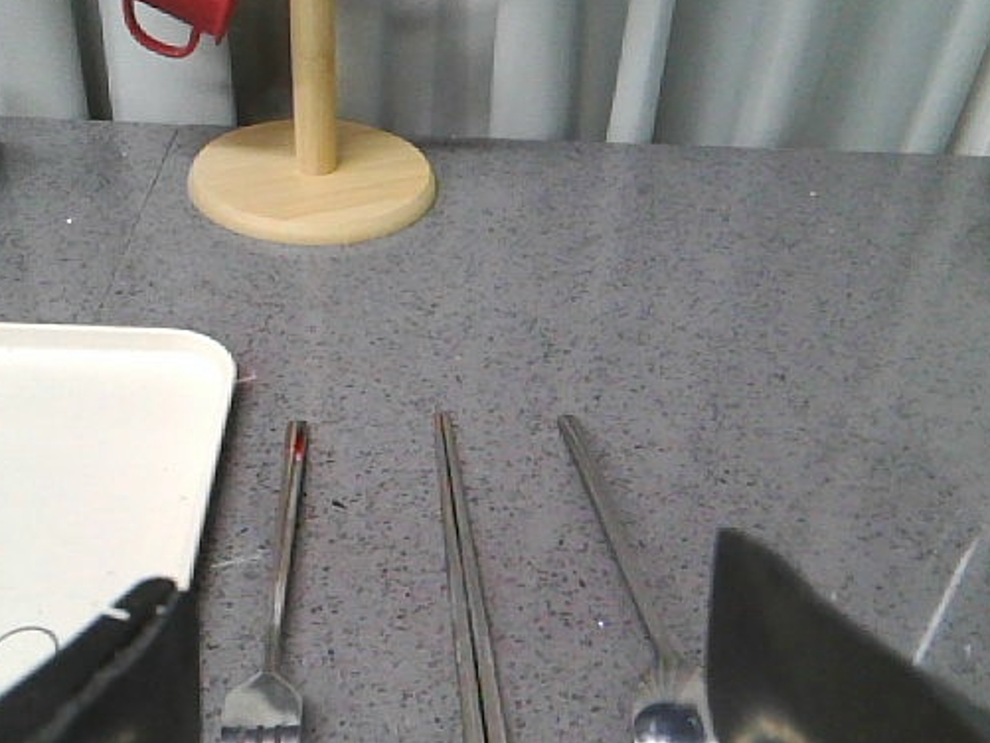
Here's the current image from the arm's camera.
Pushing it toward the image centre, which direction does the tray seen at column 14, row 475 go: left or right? right
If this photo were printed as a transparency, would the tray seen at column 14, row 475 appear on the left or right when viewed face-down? right
